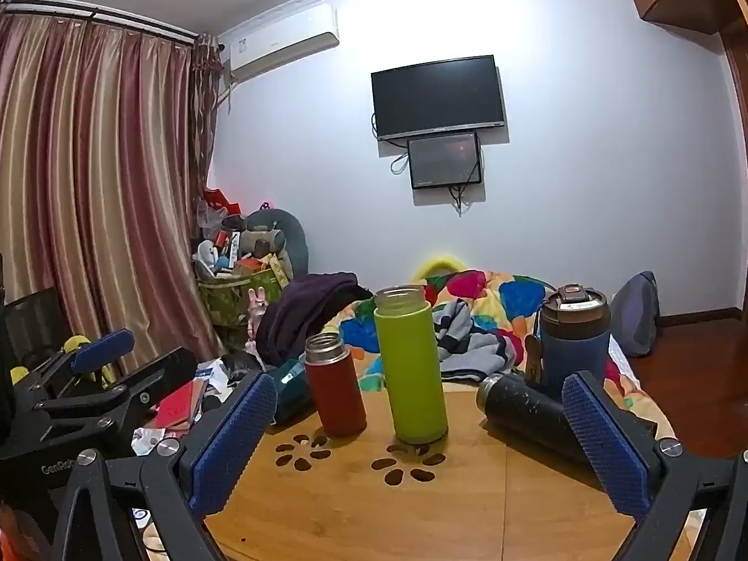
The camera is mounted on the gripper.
<question>If objects are stored in an array ordered by image column, with index 0 at the left, which gets the last index: the blue tumbler or the green bottle @ 404,320?
Options: the blue tumbler | the green bottle</question>
<answer>the blue tumbler</answer>
<question>Which word wrongly describes where the green bottle @ 404,320 is relative to the blue tumbler, left or right?
Options: right | left</question>
<answer>right</answer>
